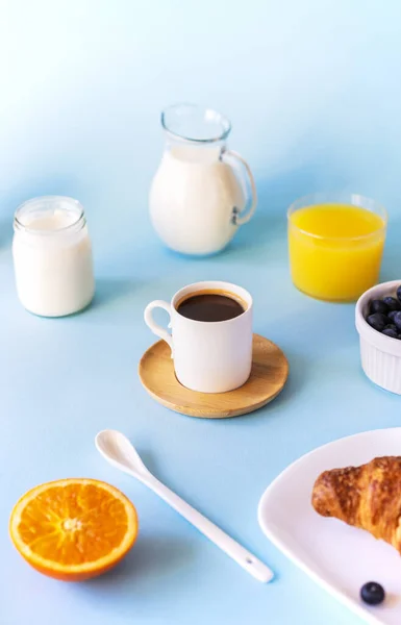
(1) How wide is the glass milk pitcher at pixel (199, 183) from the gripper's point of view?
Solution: 3.4 inches
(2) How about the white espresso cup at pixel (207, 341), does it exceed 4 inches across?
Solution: No
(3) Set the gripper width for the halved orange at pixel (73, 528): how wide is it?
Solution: 3.1 inches
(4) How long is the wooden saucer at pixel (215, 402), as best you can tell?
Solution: 4.2 inches
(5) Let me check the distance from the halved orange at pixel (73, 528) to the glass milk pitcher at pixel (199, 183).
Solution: 16.0 inches
